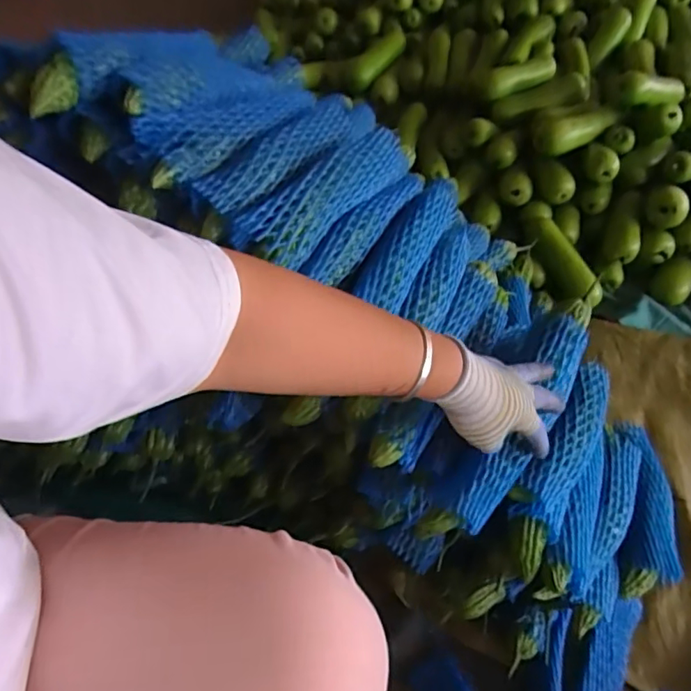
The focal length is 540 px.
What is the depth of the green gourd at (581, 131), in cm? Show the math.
Endpoints: (532, 136), (618, 119)
True span ~ 18.3 cm
Span in pixels = sqrt((618 - 532)**2 + (136 - 119)**2) = 88 px
Distance from the camera = focal length * true span / span in pixels = 540 * 18.3 / 88 = 112.3 cm
